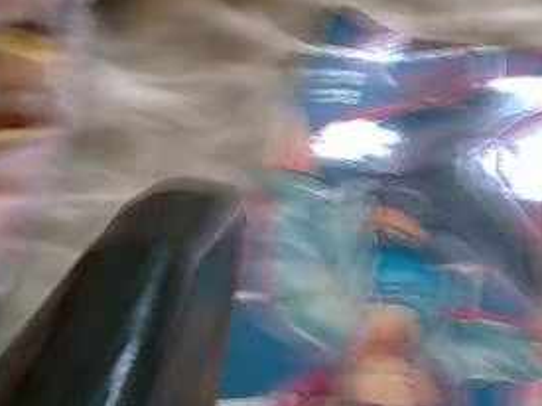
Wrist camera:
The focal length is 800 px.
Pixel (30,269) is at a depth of 28 centimeters.
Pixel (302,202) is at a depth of 29 centimeters.
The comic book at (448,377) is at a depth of 24 centimeters.
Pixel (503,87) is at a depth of 32 centimeters.
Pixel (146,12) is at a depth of 37 centimeters.
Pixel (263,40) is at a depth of 36 centimeters.
